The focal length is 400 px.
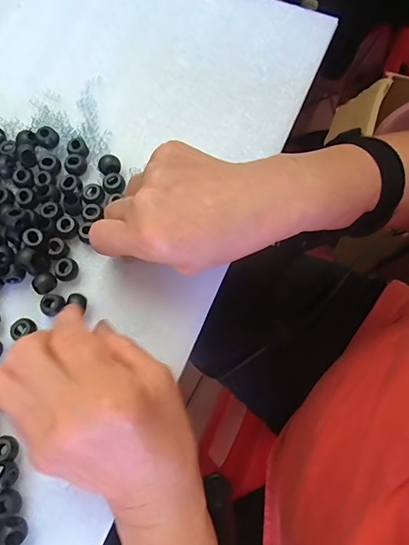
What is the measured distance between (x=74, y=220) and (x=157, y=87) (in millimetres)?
142

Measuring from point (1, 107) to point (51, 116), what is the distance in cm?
4.7

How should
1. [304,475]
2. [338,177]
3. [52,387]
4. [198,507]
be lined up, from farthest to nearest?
[304,475], [338,177], [198,507], [52,387]

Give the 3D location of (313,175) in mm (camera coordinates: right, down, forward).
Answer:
(70, -62, 258)

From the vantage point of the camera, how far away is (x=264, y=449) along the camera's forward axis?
52.9 centimetres

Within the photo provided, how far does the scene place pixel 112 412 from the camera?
19.8 centimetres

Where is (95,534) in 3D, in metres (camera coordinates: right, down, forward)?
(-0.071, 0.170, 0.262)

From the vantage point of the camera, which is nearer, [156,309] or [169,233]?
[169,233]

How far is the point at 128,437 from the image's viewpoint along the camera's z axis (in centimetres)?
20.4

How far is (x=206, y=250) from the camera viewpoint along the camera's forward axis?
0.250m

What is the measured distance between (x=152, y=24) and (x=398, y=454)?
39.2 centimetres

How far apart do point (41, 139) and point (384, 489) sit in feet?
1.141

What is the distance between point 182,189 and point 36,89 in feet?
0.680

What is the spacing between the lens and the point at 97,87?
13.95 inches

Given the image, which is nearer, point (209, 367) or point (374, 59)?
point (209, 367)

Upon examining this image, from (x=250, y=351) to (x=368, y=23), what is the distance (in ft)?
3.053

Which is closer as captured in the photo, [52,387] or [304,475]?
[52,387]

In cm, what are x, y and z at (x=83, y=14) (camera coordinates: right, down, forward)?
(-11.0, -23.6, 36.9)

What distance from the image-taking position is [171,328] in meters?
0.300

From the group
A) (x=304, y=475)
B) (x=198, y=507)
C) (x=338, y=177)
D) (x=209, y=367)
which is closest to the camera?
(x=198, y=507)

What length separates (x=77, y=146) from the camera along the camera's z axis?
13.04 inches

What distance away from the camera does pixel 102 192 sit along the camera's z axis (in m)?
0.322

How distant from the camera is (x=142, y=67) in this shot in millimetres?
358
